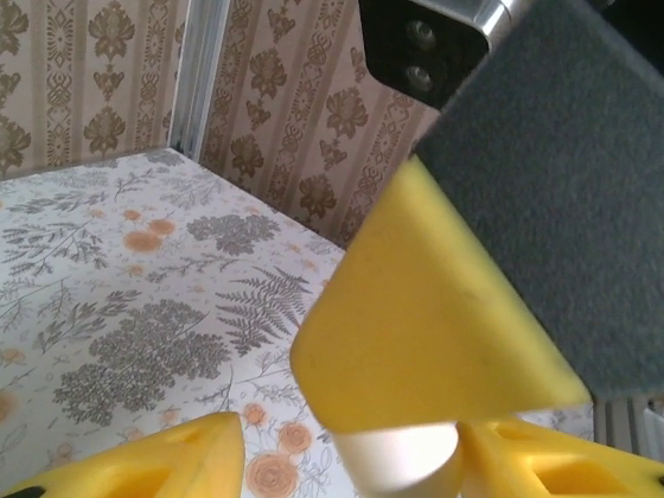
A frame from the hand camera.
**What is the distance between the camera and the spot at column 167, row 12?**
65.9 cm

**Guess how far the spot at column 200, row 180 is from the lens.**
68.9 cm

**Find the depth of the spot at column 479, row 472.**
7.7 cm

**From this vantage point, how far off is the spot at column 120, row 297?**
44.3 cm

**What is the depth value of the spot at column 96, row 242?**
49.7 cm

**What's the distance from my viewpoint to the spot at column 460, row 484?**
8.5 cm

